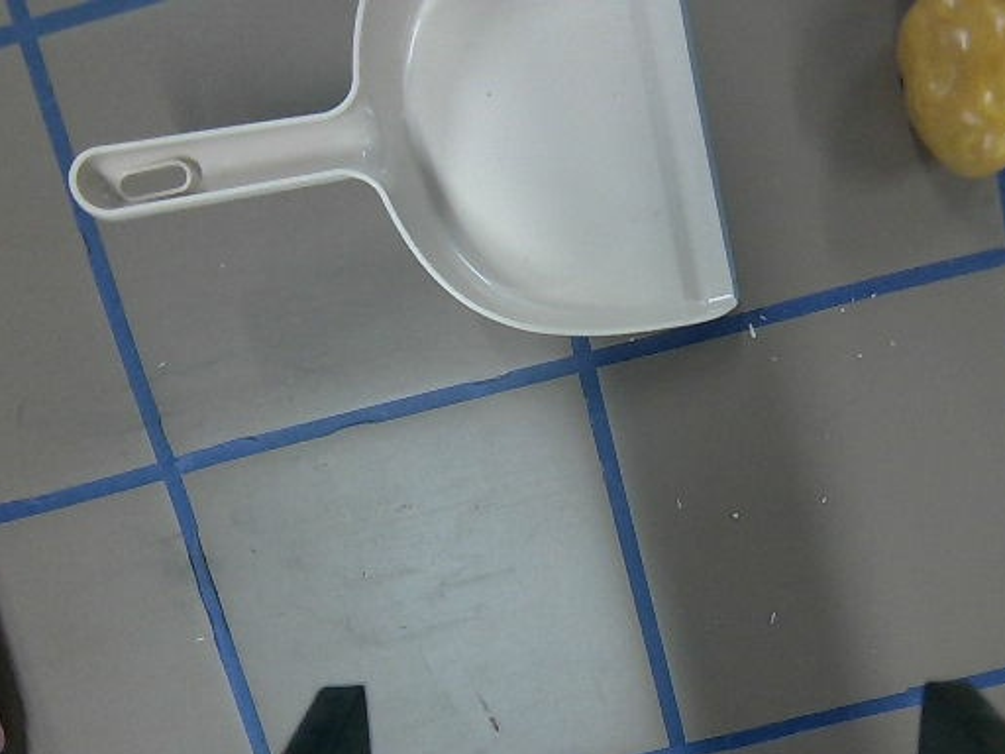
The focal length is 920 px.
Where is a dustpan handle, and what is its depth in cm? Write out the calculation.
Position in the image: (159, 175)
Opposite edges: (72, 190), (375, 136)
Apparent size = sqrt((375 - 72)**2 + (190 - 136)**2) = 308 px
Real size ~ 13.3 cm
Depth = focal length * real size / apparent size = 920 * 13.3 / 308 = 39.7 cm
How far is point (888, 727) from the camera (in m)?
0.543
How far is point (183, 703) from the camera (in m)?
0.538
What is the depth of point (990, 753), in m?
0.119
